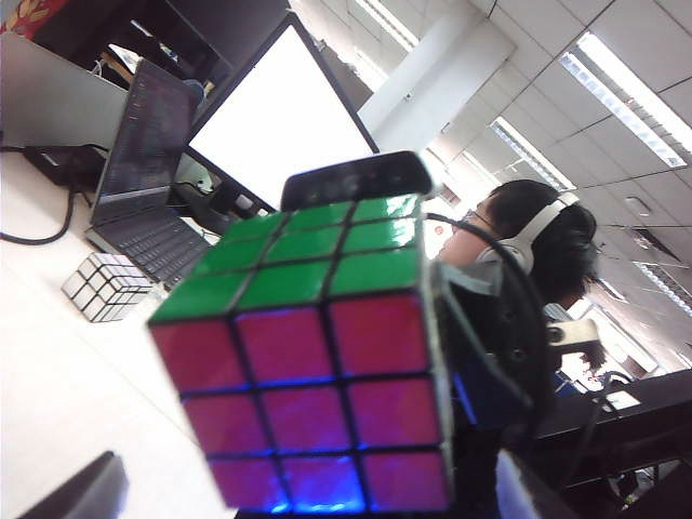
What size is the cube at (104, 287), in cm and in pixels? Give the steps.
Actual size ≈ 7.7 cm
Opposite edges: (81, 311), (130, 262)
Size in pixels = √((130 − 81)² + (311 − 262)²) = 69 px
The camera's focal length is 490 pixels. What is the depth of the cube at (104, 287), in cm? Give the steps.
Depth = focal length × actual size / size in pixels = 490 × 7.7 / 69 = 54.7 cm
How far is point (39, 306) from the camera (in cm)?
51.1
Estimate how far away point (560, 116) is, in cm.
413.3
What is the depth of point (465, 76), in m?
3.749
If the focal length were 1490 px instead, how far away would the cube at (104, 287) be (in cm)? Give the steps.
Depth = focal length × actual size / size in pixels = 1490 × 7.7 / 69 = 166.3 cm
